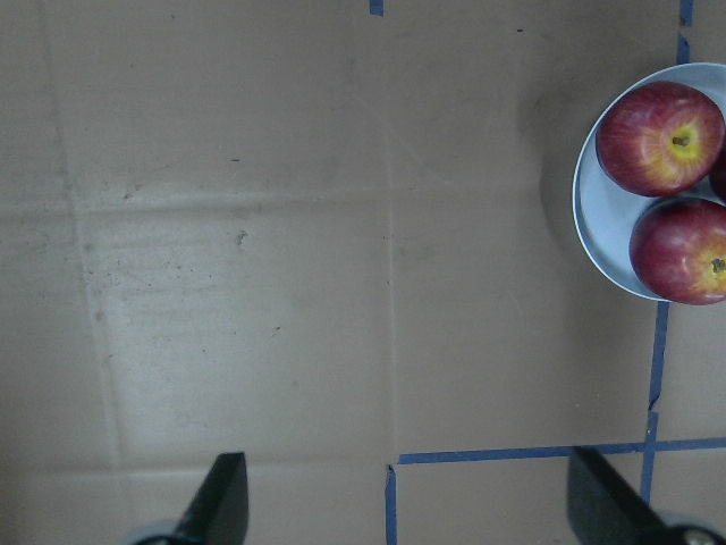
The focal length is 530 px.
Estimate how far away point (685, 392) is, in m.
0.463
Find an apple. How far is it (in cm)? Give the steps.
Location: (659, 141)
Edge pixels: (620, 98), (700, 178)
Size in pixels = sqrt((700 - 620)^2 + (178 - 98)^2) = 113 px
True size: about 7.6 cm
Distance from the camera = focal length * true size / size in pixels = 530 * 7.6 / 113 = 35.6 cm
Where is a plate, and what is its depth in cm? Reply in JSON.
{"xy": [606, 210], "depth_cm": 41.9}
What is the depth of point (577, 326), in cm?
44.6
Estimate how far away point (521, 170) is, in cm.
41.7
